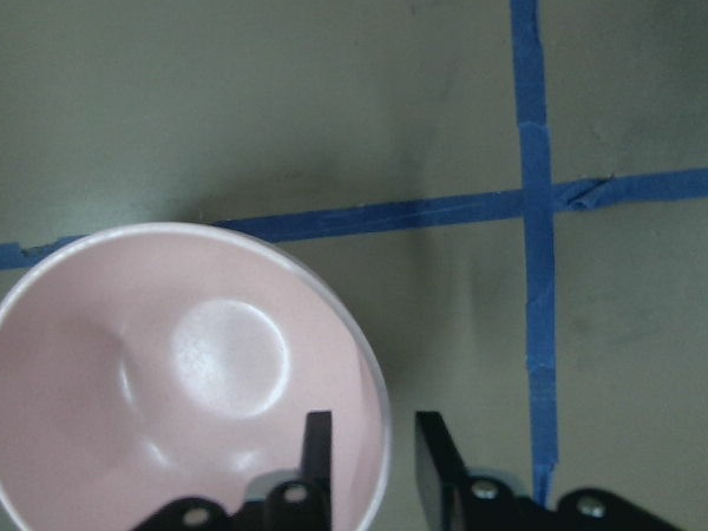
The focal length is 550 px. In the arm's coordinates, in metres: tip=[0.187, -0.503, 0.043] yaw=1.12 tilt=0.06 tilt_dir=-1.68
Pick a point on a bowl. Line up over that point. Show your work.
Bowl: pixel (158, 359)
Spot straight below the gripper: (373, 447)
Error right in the picture ≈ -0.077 m
Error up in the picture ≈ 0.015 m
Picture right, in the arm's axes = (cos(yaw), sin(yaw)) = (cos(1.12), sin(1.12)) = (0.436, 0.900)
Picture up, in the arm's axes = (-sin(yaw), cos(yaw)) = (-0.900, 0.436)
Move = error right × picture right + error up × picture up = -0.077 × (0.436, 0.900) + 0.015 × (-0.900, 0.436) = (-0.047, -0.063) m
New position = tip + move = (0.187, -0.503) + (-0.047, -0.063) = (0.140, -0.566) m
Distance to move = √((-0.047)² + (-0.063)²) = 0.079 m
Lined up before moving (within 0.02 m)? 0.079 ≥ 0.02, so no
